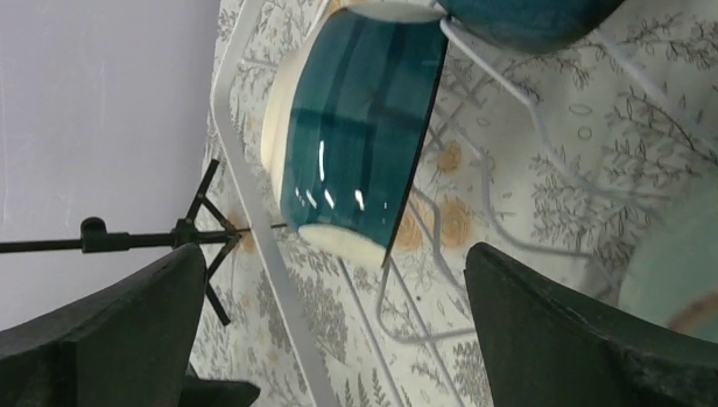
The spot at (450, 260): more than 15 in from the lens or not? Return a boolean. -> false
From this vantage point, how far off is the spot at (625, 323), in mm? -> 87 mm
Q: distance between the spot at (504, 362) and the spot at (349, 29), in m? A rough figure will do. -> 0.13 m
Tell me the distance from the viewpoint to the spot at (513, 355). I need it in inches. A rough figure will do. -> 4 in
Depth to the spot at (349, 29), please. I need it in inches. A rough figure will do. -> 7 in
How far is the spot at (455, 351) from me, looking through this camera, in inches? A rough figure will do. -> 12 in
